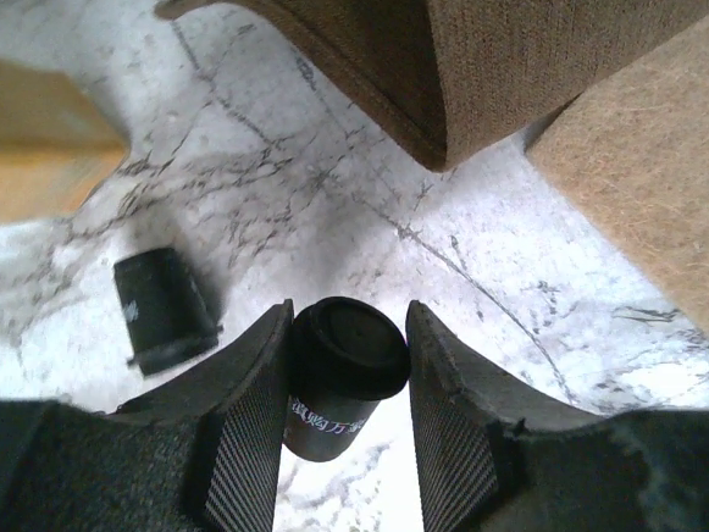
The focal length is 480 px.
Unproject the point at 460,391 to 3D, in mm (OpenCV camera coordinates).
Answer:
(18, 21, 80)

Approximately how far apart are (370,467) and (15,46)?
0.730 ft

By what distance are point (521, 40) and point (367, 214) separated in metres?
0.080

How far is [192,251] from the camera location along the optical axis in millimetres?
194

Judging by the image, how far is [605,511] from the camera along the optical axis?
34mm

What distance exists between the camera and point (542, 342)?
0.183 meters

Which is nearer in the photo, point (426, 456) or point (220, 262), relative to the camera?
point (426, 456)

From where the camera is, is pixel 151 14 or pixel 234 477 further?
pixel 151 14

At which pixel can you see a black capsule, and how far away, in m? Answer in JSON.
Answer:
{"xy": [345, 354], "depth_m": 0.128}

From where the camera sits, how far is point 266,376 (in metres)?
0.099

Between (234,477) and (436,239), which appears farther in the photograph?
(436,239)

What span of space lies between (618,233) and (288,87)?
0.128 meters

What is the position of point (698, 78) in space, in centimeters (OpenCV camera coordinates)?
(10.9, -5.9, 14.8)

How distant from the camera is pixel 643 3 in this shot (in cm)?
12.3

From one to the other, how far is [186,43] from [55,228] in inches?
3.75

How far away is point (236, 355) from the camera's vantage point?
99 millimetres

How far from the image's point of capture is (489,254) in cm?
17.8

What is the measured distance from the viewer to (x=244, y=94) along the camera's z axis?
6.98 inches
